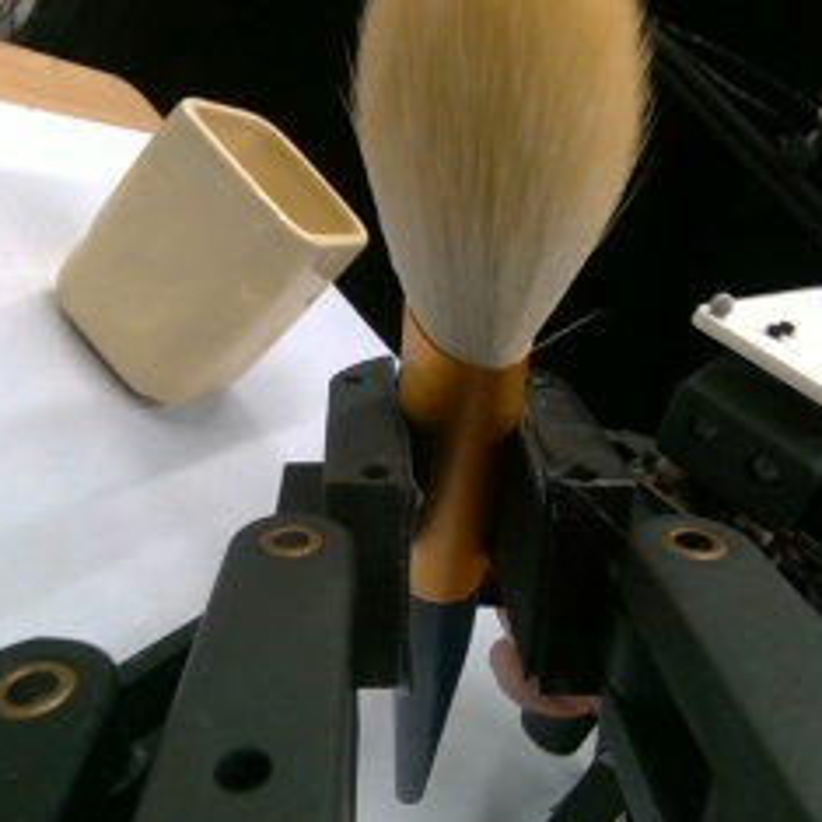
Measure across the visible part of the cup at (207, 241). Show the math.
Physical size ≈ 13.0 cm
Opposite edges: (99, 349), (297, 152)
Size in the image = √((297 − 99)² + (349 − 152)²) = 279 px
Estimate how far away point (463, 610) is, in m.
0.118
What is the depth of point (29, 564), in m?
0.248
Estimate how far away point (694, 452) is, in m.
0.224
